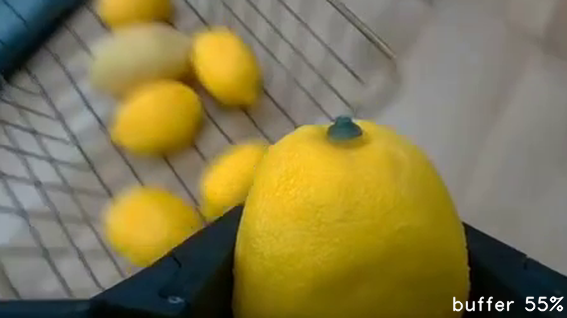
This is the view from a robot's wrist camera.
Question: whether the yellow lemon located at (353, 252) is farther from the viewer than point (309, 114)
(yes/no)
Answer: No.

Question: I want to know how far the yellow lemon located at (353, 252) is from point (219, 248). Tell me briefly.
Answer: Around 1.0 in.

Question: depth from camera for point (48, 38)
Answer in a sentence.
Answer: Its depth is about 15.5 in.

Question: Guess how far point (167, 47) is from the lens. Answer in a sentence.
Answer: That's 12.7 in.

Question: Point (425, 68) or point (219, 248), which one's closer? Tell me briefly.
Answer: Closer: point (219, 248)

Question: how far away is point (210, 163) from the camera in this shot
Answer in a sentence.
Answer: It's roughly 13.4 in from the lens.

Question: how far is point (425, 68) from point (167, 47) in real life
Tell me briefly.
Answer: Looks like 8.6 in.

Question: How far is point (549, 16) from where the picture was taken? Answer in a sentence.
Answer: Its depth is about 14.5 in.

